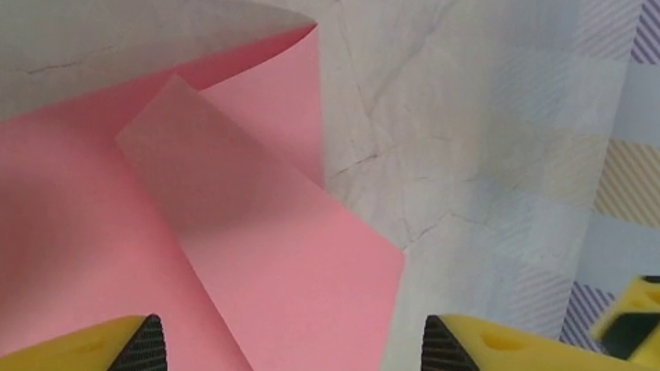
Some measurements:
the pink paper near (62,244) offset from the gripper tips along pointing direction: 1.3 cm
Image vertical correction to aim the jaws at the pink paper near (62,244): Up
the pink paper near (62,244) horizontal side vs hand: Left
